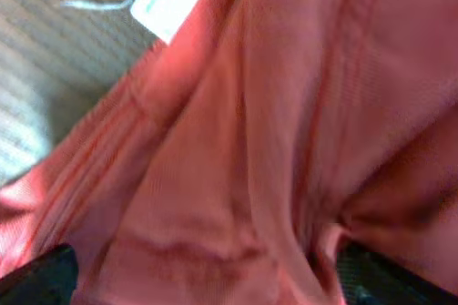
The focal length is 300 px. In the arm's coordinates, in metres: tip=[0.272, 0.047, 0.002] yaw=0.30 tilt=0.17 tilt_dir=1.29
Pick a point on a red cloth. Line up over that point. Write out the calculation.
Red cloth: at (293, 131)
Going straight down, the gripper lands at: (205, 257)
Offset right in the image ≈ 0.025 m
Offset up in the image ≈ 0.043 m
Image right, in the arm's axes = (cos(yaw), sin(yaw)) = (cos(0.30), sin(0.30)) = (0.955, 0.296)
Image up, in the arm's axes = (-sin(yaw), cos(yaw)) = (-0.296, 0.955)
Move = offset right × image right + offset up × image up = 0.025 × (0.955, 0.296) + 0.043 × (-0.296, 0.955) = (0.011, 0.048) m
Target = tip + move = (0.272, 0.047) + (0.011, 0.048) = (0.283, 0.095) m
Length of the move = √(0.011² + 0.048²) = 0.049 m
Lined up before the move (within 0.02 m)? 0.049 ≥ 0.02, so no
